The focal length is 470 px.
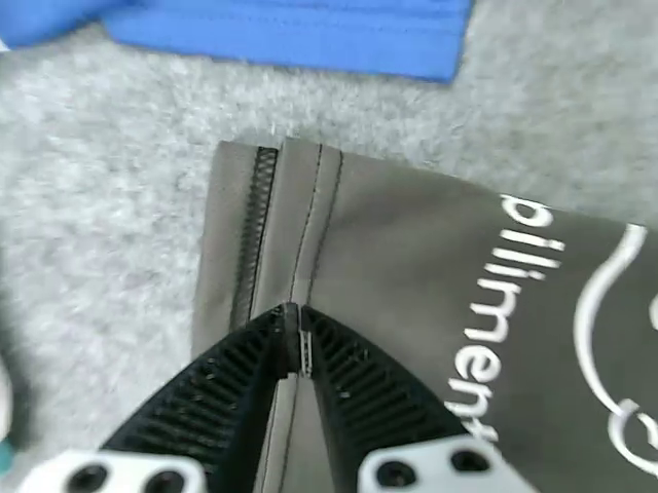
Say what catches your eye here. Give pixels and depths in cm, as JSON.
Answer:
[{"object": "olive shirt", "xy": [392, 266], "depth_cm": 15.0}]

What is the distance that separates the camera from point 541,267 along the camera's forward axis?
0.485ft

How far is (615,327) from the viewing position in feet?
0.488

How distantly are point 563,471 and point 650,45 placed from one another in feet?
0.453

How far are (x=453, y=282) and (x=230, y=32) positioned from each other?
0.344 ft

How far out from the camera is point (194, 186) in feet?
0.484

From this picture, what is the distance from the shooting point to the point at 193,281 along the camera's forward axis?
15.4 centimetres

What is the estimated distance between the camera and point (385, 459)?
7.4cm

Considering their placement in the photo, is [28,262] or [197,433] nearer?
[197,433]

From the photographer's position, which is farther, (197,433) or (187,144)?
(187,144)

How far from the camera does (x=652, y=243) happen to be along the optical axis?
14.6 cm

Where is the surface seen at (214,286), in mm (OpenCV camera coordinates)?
(-34, 15, 152)

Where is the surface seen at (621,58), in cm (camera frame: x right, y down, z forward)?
(9.5, -5.7, 14.5)

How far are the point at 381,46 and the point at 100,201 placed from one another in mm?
100

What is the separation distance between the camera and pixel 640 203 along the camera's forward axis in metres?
0.155

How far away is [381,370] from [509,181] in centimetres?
8.7

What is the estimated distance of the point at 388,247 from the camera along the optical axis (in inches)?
5.85
